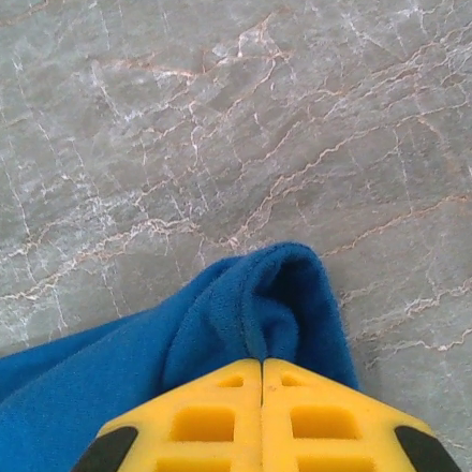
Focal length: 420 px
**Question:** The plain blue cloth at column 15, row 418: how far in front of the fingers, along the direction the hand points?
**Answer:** 2.5 cm

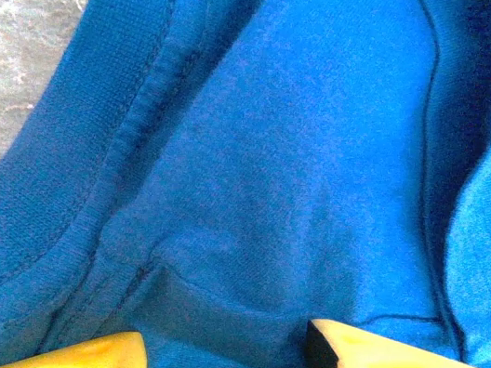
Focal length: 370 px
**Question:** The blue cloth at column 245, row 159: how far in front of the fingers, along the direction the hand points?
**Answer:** 1.2 cm

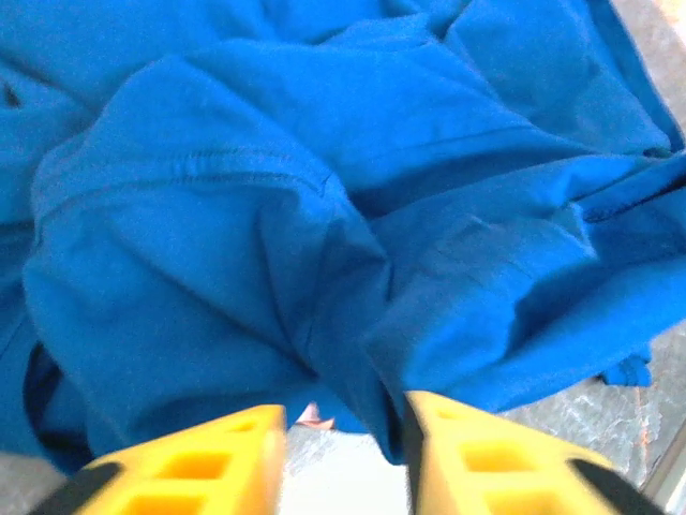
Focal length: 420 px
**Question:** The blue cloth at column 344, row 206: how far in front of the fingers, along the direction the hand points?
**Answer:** 6.7 cm

